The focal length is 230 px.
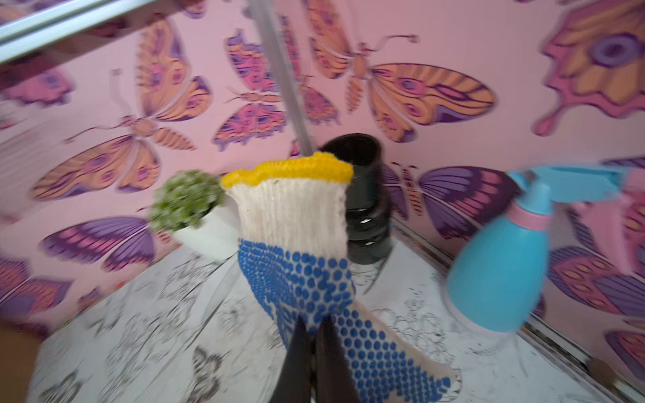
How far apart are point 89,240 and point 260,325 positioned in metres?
0.406

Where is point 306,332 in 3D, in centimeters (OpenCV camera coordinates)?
(-0.6, 4.3, 8.1)

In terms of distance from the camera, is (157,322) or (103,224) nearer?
(157,322)

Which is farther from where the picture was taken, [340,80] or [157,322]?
[157,322]

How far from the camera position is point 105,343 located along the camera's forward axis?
0.414m

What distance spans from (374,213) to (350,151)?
0.090 m

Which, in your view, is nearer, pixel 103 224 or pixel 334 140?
pixel 334 140

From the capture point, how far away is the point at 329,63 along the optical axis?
14.91 inches

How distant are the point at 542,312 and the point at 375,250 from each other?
219mm

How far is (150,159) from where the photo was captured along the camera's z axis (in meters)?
0.455

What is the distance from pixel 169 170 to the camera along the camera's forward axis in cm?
48.6

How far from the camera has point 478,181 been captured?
0.274 m

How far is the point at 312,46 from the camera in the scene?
39.3 centimetres

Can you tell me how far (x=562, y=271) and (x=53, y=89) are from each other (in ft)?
2.373

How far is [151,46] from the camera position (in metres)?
0.386

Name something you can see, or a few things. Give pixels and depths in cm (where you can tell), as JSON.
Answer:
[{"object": "blue-dotted glove", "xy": [296, 250]}, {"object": "black pot", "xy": [363, 204], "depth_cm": 29.8}, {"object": "blue spray bottle", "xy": [496, 272], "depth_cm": 24.1}]

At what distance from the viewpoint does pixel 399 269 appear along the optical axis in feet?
1.184

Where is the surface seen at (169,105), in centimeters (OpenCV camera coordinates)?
(-30.1, -17.6, 43.6)
